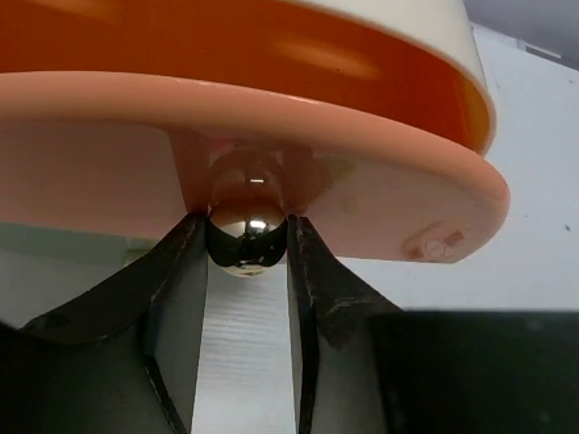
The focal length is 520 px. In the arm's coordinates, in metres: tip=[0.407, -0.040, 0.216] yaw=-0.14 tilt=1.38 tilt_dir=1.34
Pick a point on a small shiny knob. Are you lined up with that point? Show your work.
Small shiny knob: at (248, 229)
Spot straight below the gripper: (247, 227)
Offset right in the image ≈ -0.006 m
Offset up in the image ≈ -0.007 m
Image right, in the arm's axes = (cos(yaw), sin(yaw)) = (cos(-0.14), sin(-0.14)) = (0.990, -0.140)
Image up, in the arm's axes = (-sin(yaw), cos(yaw)) = (0.140, 0.990)
Move = offset right * image right + offset up * image up = -0.006 * (0.990, -0.140) + (-0.007) * (0.140, 0.990) = (-0.007, -0.006) m
Goal = tip + move = (0.407, -0.040) + (-0.007, -0.006) = (0.400, -0.046) m
Length of the move = sqrt((-0.007)^2 + (-0.006)^2) = 0.009 m
Lined up (within 0.02 m)? 0.009 < 0.02, so yes
